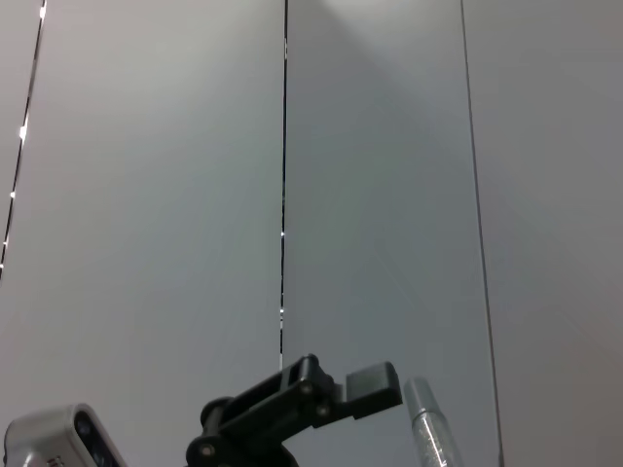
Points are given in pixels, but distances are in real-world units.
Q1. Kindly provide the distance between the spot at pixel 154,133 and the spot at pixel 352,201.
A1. approx. 321 mm

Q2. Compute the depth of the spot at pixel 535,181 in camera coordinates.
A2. approx. 607 mm

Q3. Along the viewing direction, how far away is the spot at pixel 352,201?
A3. approx. 853 mm

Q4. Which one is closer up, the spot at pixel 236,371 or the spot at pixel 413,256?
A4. the spot at pixel 413,256

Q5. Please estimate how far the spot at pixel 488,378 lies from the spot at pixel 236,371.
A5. approx. 407 mm

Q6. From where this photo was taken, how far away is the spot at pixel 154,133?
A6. approx. 901 mm

